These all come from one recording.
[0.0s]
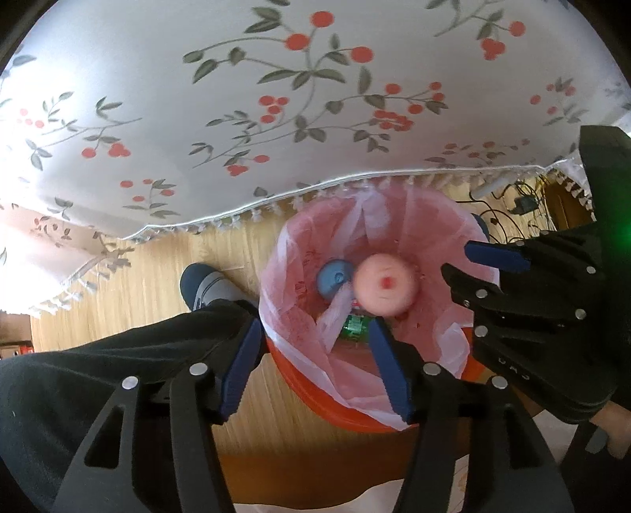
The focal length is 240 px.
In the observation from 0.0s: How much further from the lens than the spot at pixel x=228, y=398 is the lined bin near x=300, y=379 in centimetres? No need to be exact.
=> Roughly 17 cm.
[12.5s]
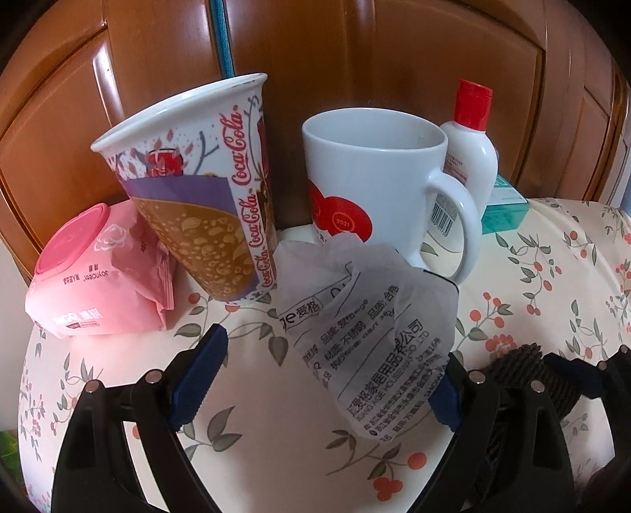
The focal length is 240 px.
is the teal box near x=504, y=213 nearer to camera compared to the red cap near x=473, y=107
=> No
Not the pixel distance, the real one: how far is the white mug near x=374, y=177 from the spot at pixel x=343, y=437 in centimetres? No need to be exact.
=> About 13 cm.
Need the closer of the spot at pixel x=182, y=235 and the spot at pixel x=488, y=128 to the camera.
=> Pretty sure it's the spot at pixel x=182, y=235.
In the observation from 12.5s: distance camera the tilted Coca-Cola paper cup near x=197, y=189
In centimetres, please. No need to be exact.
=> Depth: 8 cm.
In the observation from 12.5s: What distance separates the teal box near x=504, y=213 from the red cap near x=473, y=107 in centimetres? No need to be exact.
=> The distance is about 12 cm.
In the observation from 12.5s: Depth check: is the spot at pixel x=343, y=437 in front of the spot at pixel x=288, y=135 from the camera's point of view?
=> Yes
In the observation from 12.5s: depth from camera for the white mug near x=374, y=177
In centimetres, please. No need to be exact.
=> Maybe 10 cm.
